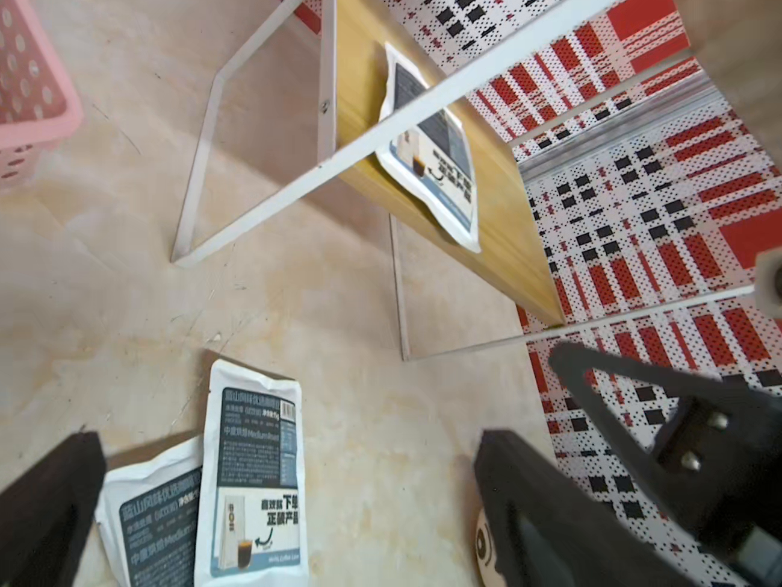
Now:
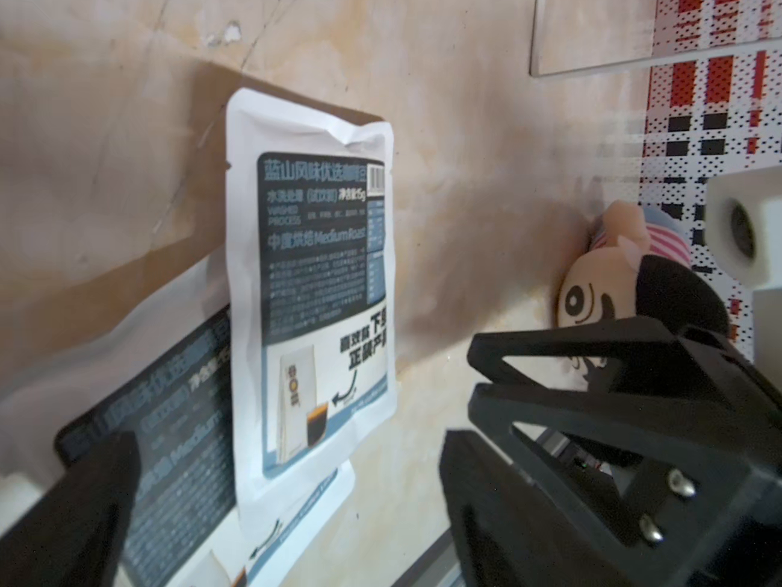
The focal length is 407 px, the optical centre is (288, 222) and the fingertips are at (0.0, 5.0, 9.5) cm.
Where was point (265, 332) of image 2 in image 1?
[218, 479]
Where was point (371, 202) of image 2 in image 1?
[283, 422]
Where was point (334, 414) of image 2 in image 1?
[256, 553]
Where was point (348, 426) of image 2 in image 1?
[268, 575]
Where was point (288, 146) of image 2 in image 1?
[237, 385]
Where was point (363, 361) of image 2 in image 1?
[277, 524]
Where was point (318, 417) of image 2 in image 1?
[245, 548]
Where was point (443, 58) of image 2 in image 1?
[335, 349]
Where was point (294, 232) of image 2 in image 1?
[237, 427]
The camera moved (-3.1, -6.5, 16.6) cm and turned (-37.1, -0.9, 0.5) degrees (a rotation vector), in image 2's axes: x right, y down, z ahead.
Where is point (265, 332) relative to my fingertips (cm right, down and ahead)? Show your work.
Same point in image 1: (218, 479)
Lens distortion: small, but non-square pixels can throw off triangulation
Estimated depth ≈ 12.6 cm
Right of the camera ≈ -0.7 cm
Down from the camera ≈ 3.2 cm
Offset = (right, down, depth) - fingertips = (-0.7, 3.2, 12.6) - (0.0, 5.0, 9.5) = (-0.7, -1.8, 3.1) cm
Is that point where the fingertips would close? no
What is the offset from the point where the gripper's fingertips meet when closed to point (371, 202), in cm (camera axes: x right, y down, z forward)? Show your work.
Same point in image 1: (283, 422)
Lens distortion: small
Without the rotation = (283, 422) rotated by (37.1, 0.9, -0.5) degrees = (290, 143)
Parallax in x = 290 - 371 = -81 px
Pixels from centre = 290 - 288 = 2 px
Depth = (focal length · move right - pixels from centre · move ahead) / parallax = (407 · (-3.1) - 2 · 16.6) / (-81) = (-1261.7 - 33.2) / (-81) = -1294.9 / (-81) = 16.0 cm
Right of the camera = (x - centre x) · depth / focal length = (371 - 288) · 16.0 / 407 = 3.3 cm
Down from the camera = (y - centre y) · depth / focal length = (202 - 222) · 16.0 / 407 = -0.8 cm
Offset = (right, down, depth) - fingertips = (3.3, -0.8, 16.0) - (0.0, 5.0, 9.5) = (3.3, -5.8, 6.5) cm
Is that point where the fingertips would close? no
